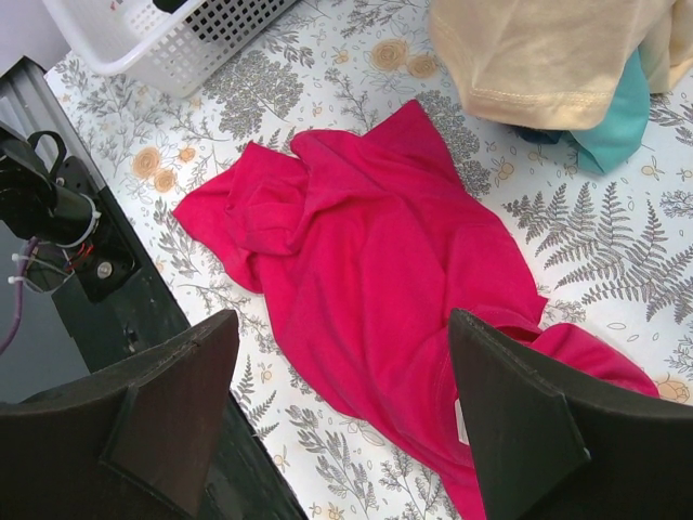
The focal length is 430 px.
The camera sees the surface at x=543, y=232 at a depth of 0.355 m.
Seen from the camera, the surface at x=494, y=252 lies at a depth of 0.339 m.
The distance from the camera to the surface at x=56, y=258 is 0.508 m.
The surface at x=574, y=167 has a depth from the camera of 0.361 m.
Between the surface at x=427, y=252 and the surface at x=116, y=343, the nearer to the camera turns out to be the surface at x=427, y=252.
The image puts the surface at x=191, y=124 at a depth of 0.496 m.
